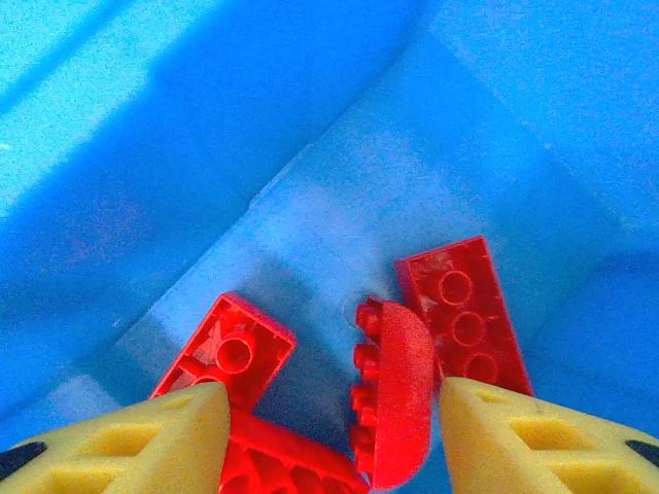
- depth separation the on-edge red brick at (396, 401) to the point at (343, 112): 3 centimetres
- estimated depth of the point at (560, 227): 17 centimetres
- depth at the point at (372, 273): 17 centimetres
- range the on-edge red brick at (396, 401) to the point at (224, 140): 10 centimetres
- camera-to-point at (397, 121) distance: 17 centimetres
- the point at (595, 406) or the point at (186, 130) in front: The point at (186, 130)
- the point at (560, 227) to the point at (595, 406) dist: 8 centimetres
- range to the point at (224, 140): 10 centimetres
